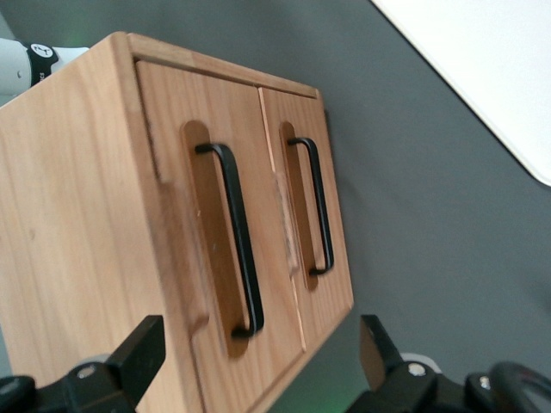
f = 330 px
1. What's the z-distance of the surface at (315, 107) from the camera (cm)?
around 46.3 cm
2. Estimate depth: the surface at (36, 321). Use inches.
around 12.8 in
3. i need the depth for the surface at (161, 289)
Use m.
around 0.234 m
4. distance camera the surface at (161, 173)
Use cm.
around 24.4 cm
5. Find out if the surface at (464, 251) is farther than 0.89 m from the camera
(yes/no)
no
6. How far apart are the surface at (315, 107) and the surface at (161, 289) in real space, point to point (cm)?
around 33.1 cm
